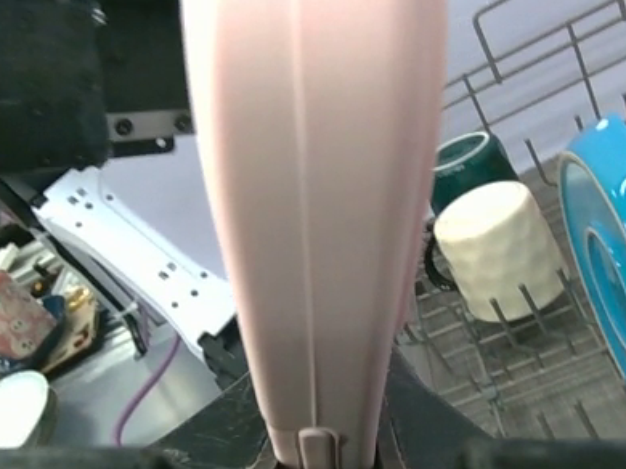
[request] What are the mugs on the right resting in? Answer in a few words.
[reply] A metal wire dish rack
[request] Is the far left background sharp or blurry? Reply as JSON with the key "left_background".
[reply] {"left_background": "blurry"}
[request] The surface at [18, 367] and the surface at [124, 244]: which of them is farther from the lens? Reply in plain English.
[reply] Ranking the surface at [18, 367] and the surface at [124, 244] by depth, the farther comes out as the surface at [18, 367].
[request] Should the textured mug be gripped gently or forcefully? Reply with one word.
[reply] Gently
